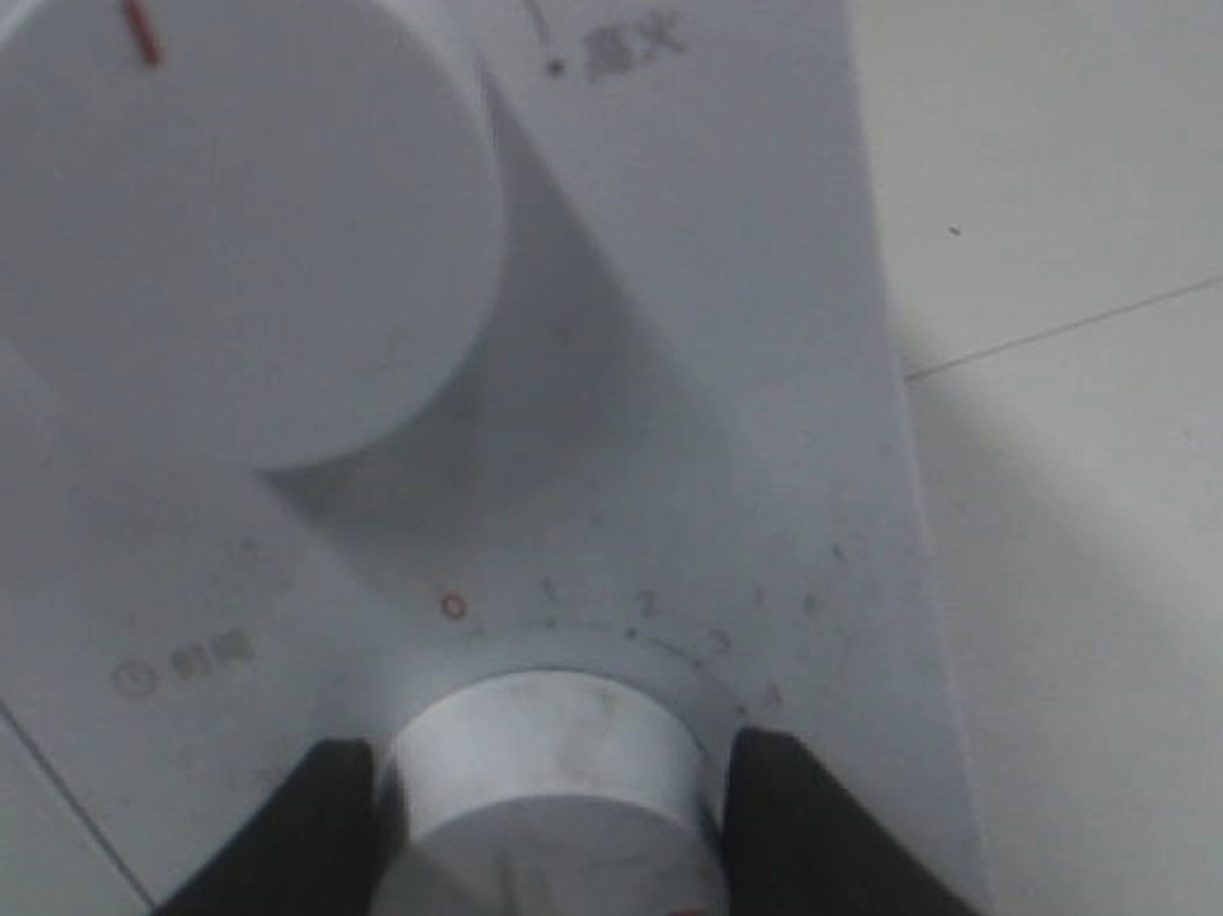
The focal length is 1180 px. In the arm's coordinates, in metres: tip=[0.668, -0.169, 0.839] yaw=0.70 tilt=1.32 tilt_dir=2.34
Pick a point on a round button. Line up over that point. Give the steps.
Round button: at (227, 197)
Spot straight below the gripper: (546, 823)
Gap right in the picture ≈ -0.003 m
Gap up in the picture ≈ -0.002 m
Picture right, in the arm's axes = (cos(yaw), sin(yaw)) = (cos(0.70), sin(0.70)) = (0.765, 0.644)
Picture up, in the arm's axes = (-sin(yaw), cos(yaw)) = (-0.644, 0.765)
Move = gap right × picture right + gap up × picture up = -0.003 × (0.765, 0.644) + (-0.002) × (-0.644, 0.765) = (-0.001, -0.003) m
New position = tip + move = (0.668, -0.169) + (-0.001, -0.003) = (0.667, -0.172) m
Length of the move = √((-0.001)² + (-0.003)²) = 0.003 m
Already lined up (within 0.02 m)? 0.003 < 0.02, so yes
